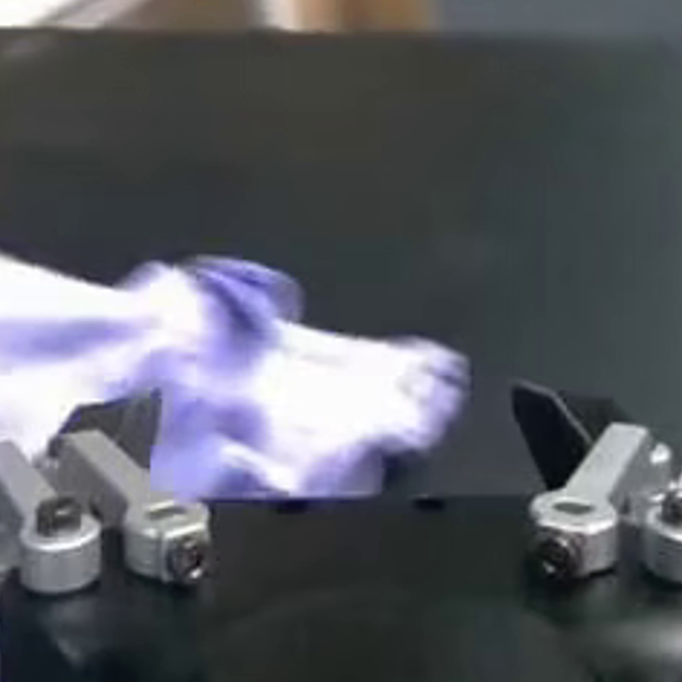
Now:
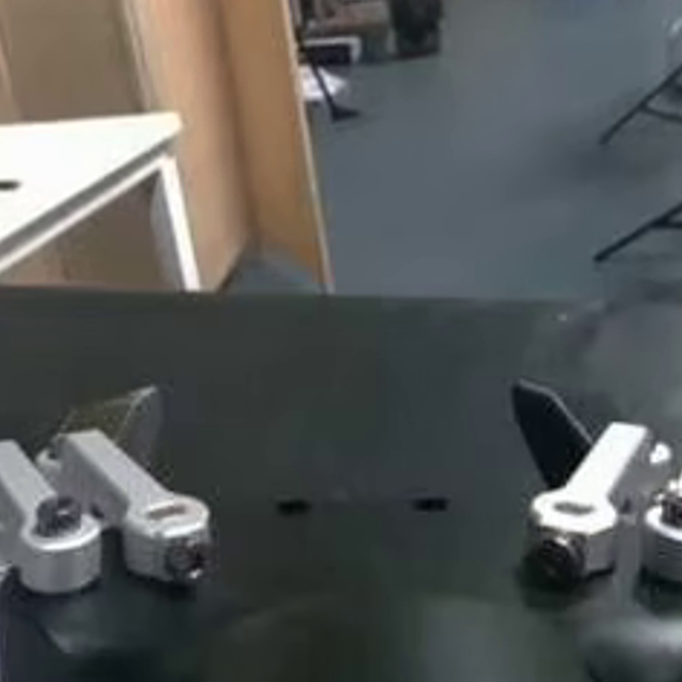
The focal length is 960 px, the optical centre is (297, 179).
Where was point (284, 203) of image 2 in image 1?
out of view
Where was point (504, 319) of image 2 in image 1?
[657, 55]
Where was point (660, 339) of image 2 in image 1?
out of view
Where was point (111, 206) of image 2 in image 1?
out of view
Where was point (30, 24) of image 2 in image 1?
out of view
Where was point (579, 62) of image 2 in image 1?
out of view
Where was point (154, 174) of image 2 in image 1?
out of view
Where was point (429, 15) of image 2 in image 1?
out of view
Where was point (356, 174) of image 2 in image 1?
out of view
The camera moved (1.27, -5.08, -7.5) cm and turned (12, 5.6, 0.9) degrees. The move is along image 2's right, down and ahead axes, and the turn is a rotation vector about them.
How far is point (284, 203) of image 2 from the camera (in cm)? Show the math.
Same point in image 1: out of view, so can't triangulate
Depth by eye ~ 247.9 cm
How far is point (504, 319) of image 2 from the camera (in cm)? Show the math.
Same point in image 1: (657, 55)
Lens distortion: small
Without the rotation = (657, 55) rotated by (-12, -5.6, -0.9) degrees = (551, 253)
Shift in y = 253 - 319 = -66 px
Pixels from centre = 253 - 179 = 74 px
Depth = (focal length * move down - pixels from centre * move ahead) / shift = (960 * (-5.08) - 74 * (-7.5)) / (-66) = (-4876.8 - (-555)) / (-66) = -4321.8 / (-66) = 65.5 cm
